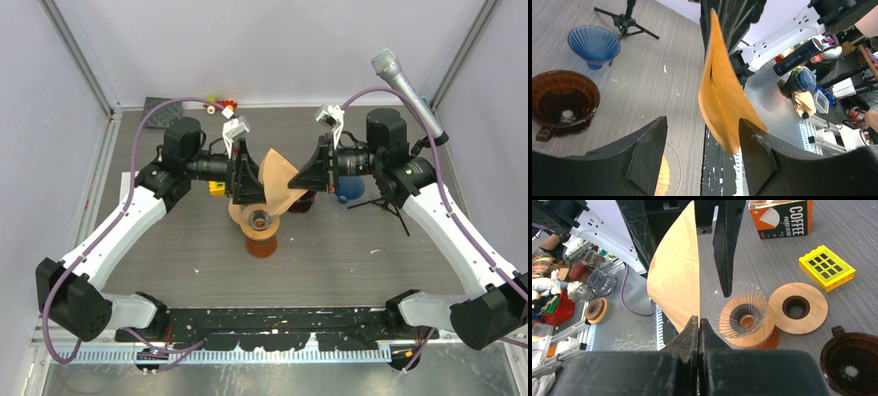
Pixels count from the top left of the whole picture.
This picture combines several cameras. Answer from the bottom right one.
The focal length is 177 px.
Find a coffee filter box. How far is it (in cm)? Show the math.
Position in the image: (781, 216)
Opposite edges: (753, 219), (811, 219)
Size in pixels = 811 - 753 = 58 px
True size ~ 14.3 cm
Distance from the camera = focal length * true size / size in pixels = 177 * 14.3 / 58 = 43.6 cm
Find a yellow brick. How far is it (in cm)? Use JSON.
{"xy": [826, 267], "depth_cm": 39.5}
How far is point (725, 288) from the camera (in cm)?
18.8
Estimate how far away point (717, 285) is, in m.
0.559
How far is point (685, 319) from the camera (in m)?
0.149
